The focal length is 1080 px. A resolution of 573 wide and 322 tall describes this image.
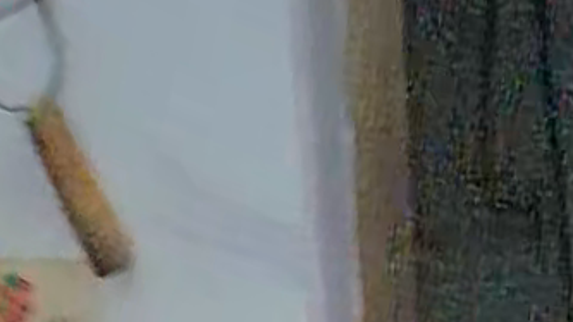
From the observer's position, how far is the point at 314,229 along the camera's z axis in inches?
21.53

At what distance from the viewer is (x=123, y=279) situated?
1.737 feet

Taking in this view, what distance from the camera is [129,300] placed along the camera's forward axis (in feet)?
1.748

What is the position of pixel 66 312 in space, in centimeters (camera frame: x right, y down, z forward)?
(-11.1, 7.6, 54.8)

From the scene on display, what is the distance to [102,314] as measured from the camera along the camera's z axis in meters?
0.541

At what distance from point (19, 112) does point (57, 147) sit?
0.080 ft

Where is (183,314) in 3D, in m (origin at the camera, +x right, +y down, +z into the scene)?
(-0.050, 0.075, 0.531)

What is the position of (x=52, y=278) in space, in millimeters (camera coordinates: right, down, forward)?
(-117, 58, 544)

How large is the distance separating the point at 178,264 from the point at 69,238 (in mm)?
55

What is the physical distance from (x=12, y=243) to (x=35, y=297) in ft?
0.098

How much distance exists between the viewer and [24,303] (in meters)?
0.557

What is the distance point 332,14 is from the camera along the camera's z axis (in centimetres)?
54.0

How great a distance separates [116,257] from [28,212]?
1.99 inches

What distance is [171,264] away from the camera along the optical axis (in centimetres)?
52.6

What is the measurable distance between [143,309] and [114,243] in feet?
0.120

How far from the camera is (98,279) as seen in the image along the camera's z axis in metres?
0.533

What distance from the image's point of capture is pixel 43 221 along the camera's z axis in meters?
0.534
